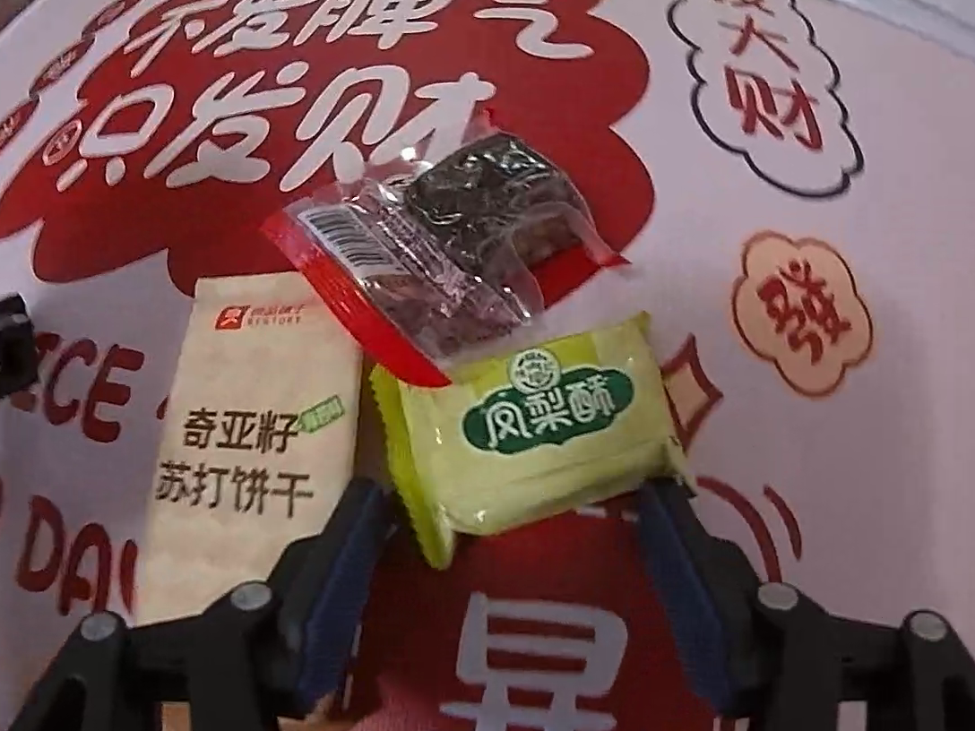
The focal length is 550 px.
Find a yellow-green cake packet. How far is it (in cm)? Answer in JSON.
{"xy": [542, 431], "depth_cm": 11.8}
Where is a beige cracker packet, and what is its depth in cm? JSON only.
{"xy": [263, 407], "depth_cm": 12.3}
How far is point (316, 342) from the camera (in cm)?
13.0
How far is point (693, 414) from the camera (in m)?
0.136
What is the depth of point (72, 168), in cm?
19.3
